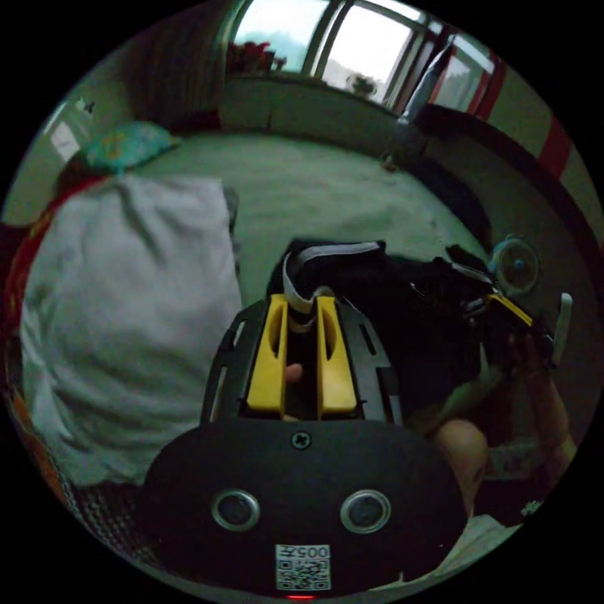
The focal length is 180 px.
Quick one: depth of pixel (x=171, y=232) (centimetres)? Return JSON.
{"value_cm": 16.3}
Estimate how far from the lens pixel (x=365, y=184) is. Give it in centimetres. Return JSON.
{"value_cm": 67.4}
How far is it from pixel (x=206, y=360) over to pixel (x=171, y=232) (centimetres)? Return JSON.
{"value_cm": 15.5}
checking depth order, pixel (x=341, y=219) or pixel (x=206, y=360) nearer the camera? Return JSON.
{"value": "pixel (x=206, y=360)"}
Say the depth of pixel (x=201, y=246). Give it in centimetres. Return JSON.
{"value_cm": 18.3}
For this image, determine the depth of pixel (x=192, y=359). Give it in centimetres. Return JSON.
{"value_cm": 14.9}
